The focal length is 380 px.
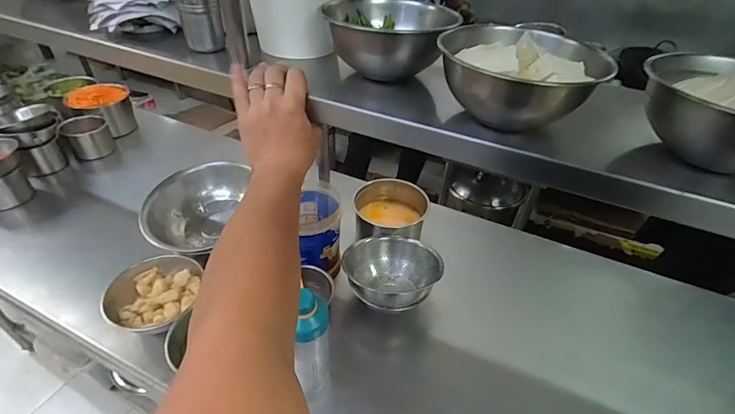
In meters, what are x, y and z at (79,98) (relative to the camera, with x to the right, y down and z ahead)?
(-0.879, -0.330, 1.176)

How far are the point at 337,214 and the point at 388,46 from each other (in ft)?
1.23

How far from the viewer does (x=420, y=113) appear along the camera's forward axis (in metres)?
0.51

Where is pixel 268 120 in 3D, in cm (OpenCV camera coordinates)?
(-11.0, -9.7, 42.5)

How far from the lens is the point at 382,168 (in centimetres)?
218.5

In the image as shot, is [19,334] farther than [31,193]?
Yes

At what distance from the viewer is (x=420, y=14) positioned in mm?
483

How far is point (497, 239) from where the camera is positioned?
3.271 feet

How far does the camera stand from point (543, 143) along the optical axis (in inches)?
16.28

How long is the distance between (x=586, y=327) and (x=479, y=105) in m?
0.80

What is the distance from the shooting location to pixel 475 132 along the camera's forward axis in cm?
41.8

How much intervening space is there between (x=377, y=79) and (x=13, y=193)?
1035 millimetres

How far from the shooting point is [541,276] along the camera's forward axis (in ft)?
3.18

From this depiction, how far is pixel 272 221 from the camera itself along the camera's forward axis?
328 mm

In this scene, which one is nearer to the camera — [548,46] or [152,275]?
[548,46]

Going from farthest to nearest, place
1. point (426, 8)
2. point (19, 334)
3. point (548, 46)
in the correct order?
point (19, 334), point (426, 8), point (548, 46)

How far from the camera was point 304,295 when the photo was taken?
0.50 m

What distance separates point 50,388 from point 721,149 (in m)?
2.08

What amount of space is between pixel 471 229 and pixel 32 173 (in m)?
1.22

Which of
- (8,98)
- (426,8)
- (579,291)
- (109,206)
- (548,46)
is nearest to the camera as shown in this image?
(548,46)

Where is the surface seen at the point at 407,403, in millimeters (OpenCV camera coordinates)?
(74, 358, 682)

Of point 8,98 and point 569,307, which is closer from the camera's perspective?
point 569,307

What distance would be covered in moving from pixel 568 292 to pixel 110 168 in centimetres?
138.3
